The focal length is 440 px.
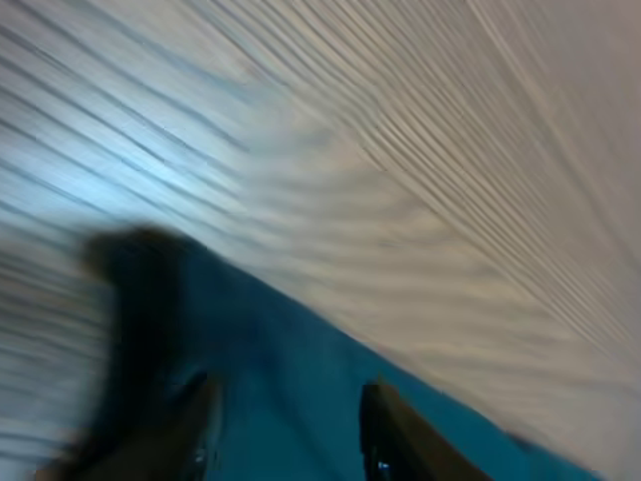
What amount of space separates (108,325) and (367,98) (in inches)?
4.88

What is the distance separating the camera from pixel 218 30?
13.0 cm

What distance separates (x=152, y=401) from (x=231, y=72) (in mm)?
107

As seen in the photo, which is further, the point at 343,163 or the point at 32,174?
the point at 343,163

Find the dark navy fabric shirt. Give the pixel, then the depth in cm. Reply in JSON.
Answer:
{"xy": [267, 349], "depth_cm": 16.1}

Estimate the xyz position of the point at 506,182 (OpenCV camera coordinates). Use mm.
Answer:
(102, -32, 246)

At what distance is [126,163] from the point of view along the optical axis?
11.9cm

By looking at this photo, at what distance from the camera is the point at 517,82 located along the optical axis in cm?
23.7

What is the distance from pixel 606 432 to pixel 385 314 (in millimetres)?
377

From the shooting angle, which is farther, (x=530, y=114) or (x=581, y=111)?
(x=581, y=111)

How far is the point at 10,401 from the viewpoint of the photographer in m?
0.11

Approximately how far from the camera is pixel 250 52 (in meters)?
0.14

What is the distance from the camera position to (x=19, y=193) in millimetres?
104

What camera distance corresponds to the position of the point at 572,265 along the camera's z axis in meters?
0.32

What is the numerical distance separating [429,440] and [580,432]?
40.8 centimetres

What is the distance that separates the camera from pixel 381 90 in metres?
0.18

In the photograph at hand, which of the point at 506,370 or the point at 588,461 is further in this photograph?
the point at 588,461

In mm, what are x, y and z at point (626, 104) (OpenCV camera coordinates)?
(226, -100, 332)
